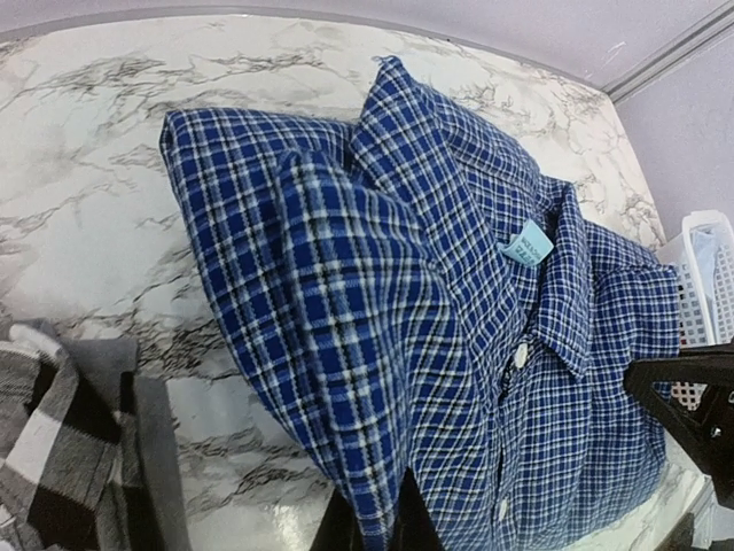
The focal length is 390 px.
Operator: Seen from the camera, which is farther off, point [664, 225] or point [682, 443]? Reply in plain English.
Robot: The farther one is point [664, 225].
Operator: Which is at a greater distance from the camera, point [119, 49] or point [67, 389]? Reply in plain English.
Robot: Point [119, 49] is the more distant one.
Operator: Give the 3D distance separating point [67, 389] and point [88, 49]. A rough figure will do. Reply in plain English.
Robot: Around 29 centimeters.
